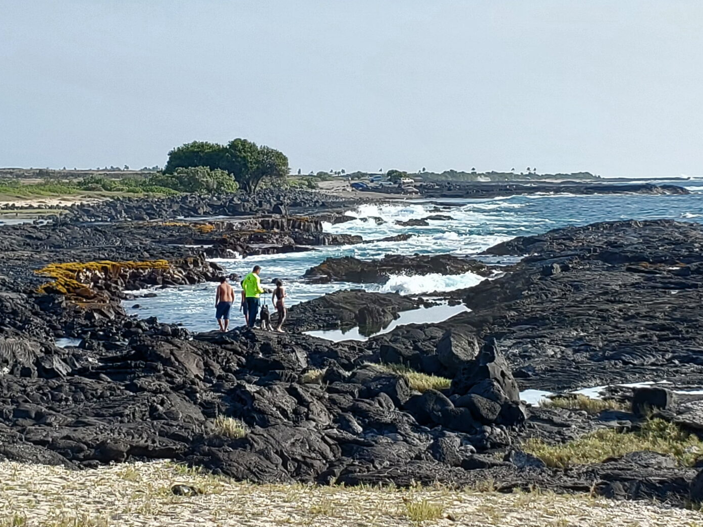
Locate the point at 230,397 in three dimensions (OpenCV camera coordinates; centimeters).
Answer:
(-186, 207, 1467)

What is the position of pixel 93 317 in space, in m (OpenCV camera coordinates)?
(-6.73, 1.42, 24.74)

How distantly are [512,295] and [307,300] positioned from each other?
683 cm

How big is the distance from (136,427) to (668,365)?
457 inches

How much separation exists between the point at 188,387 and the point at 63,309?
11.9m

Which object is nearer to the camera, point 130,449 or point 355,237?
point 130,449

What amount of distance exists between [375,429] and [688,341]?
33.7ft

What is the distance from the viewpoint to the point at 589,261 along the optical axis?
36796mm

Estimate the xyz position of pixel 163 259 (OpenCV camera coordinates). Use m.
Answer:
(-7.66, -0.14, 38.72)

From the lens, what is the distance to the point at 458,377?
1622 cm

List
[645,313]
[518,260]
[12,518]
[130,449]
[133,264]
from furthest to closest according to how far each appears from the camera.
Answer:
1. [518,260]
2. [133,264]
3. [645,313]
4. [130,449]
5. [12,518]

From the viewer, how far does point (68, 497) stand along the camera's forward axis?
9305mm

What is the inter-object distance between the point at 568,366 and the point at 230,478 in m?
10.5

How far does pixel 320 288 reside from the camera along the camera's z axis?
3468cm

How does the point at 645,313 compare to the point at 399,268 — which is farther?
the point at 399,268

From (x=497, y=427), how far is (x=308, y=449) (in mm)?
3169

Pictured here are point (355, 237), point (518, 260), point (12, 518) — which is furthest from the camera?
point (355, 237)

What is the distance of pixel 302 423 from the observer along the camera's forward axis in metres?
13.6

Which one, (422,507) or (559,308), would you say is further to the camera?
(559,308)

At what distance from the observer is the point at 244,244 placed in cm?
4914

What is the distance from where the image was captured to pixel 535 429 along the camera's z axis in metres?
14.2

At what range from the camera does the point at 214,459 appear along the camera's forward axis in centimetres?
1113

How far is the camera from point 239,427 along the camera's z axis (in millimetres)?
12901
